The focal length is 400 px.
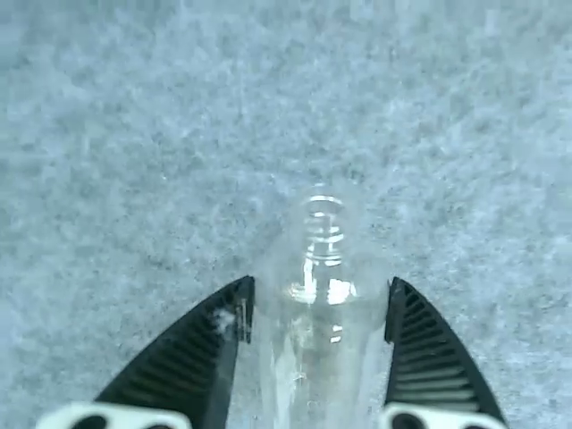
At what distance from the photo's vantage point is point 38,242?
15.9 centimetres

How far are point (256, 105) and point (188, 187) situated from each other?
1.52 inches

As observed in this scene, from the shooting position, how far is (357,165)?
13.7 centimetres

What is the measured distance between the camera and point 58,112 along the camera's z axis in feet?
0.440

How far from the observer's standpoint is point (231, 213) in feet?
0.485

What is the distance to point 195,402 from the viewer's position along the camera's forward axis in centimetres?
8.0

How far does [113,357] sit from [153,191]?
9.0 cm

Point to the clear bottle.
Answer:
(321, 296)

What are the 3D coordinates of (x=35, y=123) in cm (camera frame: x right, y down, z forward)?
(-8.8, -3.1, 13.6)

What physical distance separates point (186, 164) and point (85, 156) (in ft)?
0.116

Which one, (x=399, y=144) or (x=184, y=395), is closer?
(x=184, y=395)

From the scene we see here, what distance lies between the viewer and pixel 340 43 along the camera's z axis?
0.121 metres

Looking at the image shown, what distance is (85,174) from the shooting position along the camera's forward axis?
0.144 m

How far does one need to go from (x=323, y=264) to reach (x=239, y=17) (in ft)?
0.279

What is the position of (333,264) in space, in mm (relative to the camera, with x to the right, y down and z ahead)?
(14, 18, 145)

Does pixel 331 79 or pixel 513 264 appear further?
pixel 513 264

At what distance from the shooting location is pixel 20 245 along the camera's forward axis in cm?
15.9
